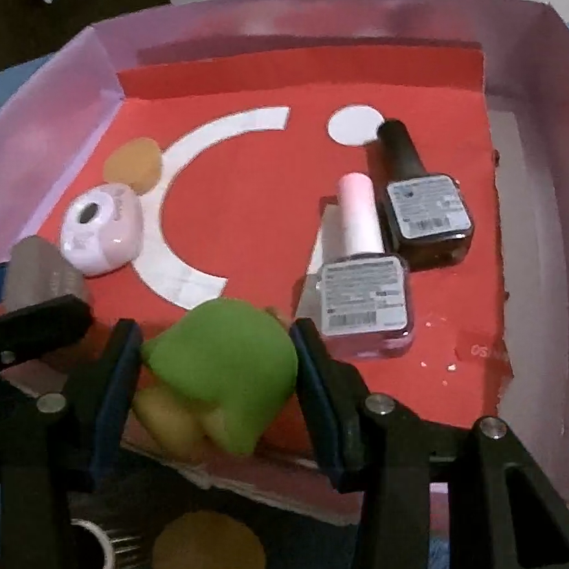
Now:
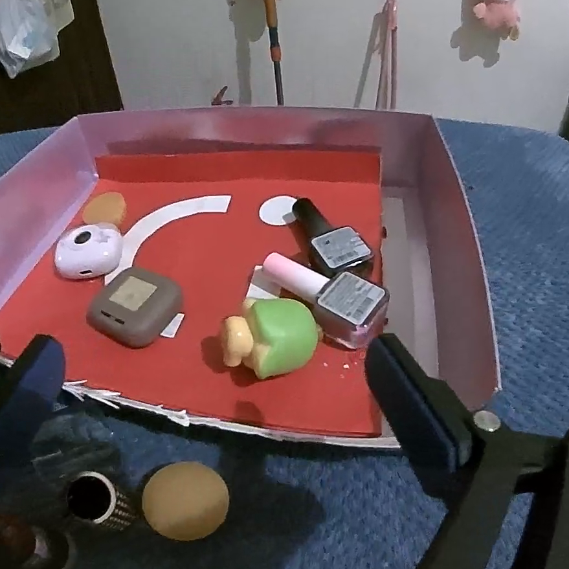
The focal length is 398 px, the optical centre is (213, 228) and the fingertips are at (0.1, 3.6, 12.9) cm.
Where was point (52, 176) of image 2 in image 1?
[68, 100]
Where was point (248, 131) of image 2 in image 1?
[307, 23]
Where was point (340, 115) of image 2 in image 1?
out of view
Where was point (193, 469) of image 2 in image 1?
[219, 523]
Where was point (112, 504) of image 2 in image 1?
[110, 565]
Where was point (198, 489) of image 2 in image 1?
[224, 548]
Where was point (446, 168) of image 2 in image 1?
out of view
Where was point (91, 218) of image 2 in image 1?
[117, 148]
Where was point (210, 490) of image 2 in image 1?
[240, 549]
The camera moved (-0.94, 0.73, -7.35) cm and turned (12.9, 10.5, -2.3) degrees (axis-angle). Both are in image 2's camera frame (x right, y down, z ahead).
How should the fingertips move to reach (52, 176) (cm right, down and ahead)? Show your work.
Same point in image 1: (68, 100)
Lens distortion: large, but it has little effect on this depth
Without the rotation = (68, 100) rotated by (-12.9, -10.5, 2.3) degrees = (-8, 180)
Disparity in x = -8 - 52 = -60 px
Pixels from centre = -8 - 213 = -221 px
Depth = (focal length · move right - pixels from centre · move ahead) / disparity = (398 · (-0.94) - (-221) · (-7.35)) / (-60) = (-374.12 - 1624.35) / (-60) = -1998.47 / (-60) = 33.3 cm
Right of the camera ≈ -14.4 cm
Down from the camera ≈ -4.6 cm
Offset = (right, down, depth) - fingertips = (-14.4, -4.6, 33.3) - (0.1, 3.6, 12.9) = (-14.5, -8.2, 20.4) cm
Would the fingertips close on that exact spot? no
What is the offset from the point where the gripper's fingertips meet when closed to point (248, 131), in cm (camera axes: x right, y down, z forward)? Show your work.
Same point in image 1: (307, 23)
Lens distortion: too large to triangulate
Estimated depth ≈ 31.1 cm
Right of the camera = (x - centre x) · depth / focal length = (248 - 213) · 31.1 / 398 = 2.7 cm
Down from the camera = (y - centre y) · depth / focal length = (131 - 228) · 31.1 / 398 = -7.6 cm
Offset = (right, down, depth) - fingertips = (2.7, -7.6, 31.1) - (0.1, 3.6, 12.9) = (2.6, -11.2, 18.2) cm
Would the fingertips close on that exact spot? no
